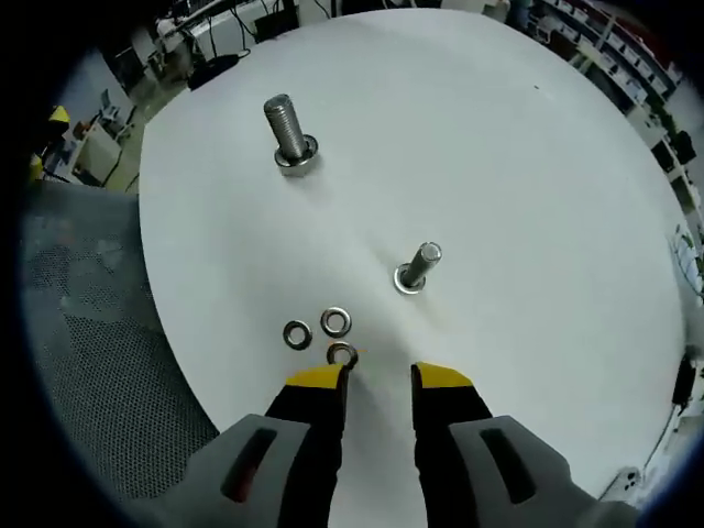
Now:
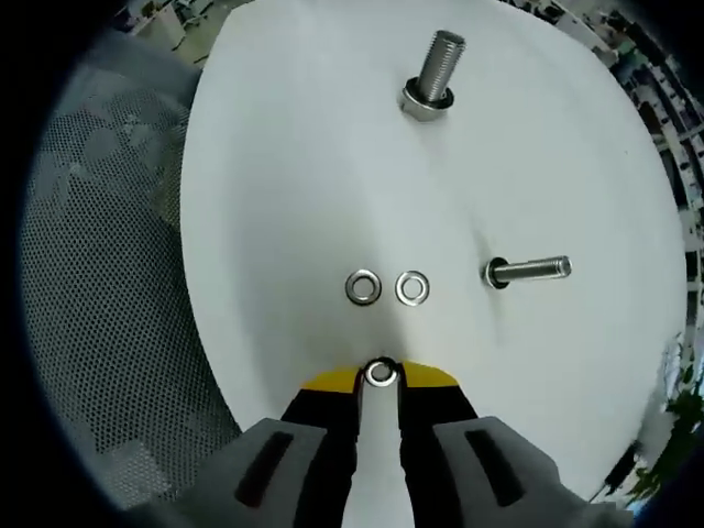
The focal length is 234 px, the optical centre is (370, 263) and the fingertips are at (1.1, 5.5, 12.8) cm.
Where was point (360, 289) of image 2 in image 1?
[295, 336]
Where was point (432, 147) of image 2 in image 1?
[315, 195]
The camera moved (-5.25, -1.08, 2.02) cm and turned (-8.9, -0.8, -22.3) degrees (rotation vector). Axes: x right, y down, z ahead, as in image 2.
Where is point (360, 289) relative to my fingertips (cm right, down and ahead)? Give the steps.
Match in image 1: (295, 336)
Lens distortion: too large to triangulate
Depth ≈ 12.5 cm
Right of the camera = (x - centre x) · depth / focal length = (360 - 370) · 12.5 / 234 = -0.5 cm
Down from the camera = (y - centre y) · depth / focal length = (289 - 263) · 12.5 / 234 = 1.4 cm
Offset = (right, down, depth) - fingertips = (-0.5, 1.4, 12.5) - (1.1, 5.5, 12.8) = (-1.6, -4.1, -0.3) cm
Between the fingers? no
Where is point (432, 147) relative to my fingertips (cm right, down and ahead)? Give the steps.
Match in image 1: (315, 195)
Lens distortion: too large to triangulate
Depth ≈ 13.7 cm
Right of the camera ≈ 4.1 cm
Down from the camera ≈ -7.6 cm
Offset = (right, down, depth) - fingertips = (4.1, -7.6, 13.7) - (1.1, 5.5, 12.8) = (3.0, -13.1, 0.9) cm
Between the fingers? no
